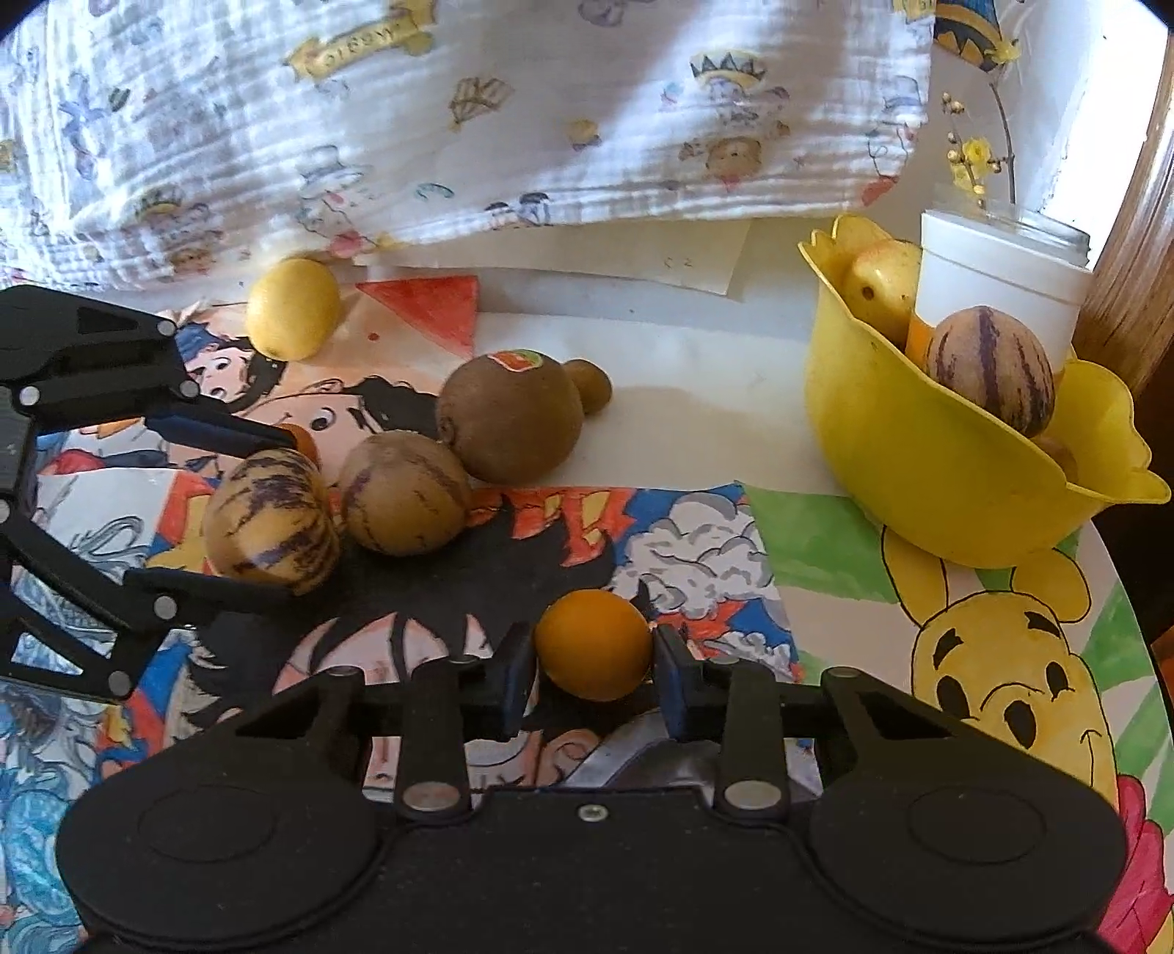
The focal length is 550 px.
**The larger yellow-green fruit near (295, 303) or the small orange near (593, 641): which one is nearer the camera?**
the small orange

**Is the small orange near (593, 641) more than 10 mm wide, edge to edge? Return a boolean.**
true

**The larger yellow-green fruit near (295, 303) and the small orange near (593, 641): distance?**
roughly 237 mm

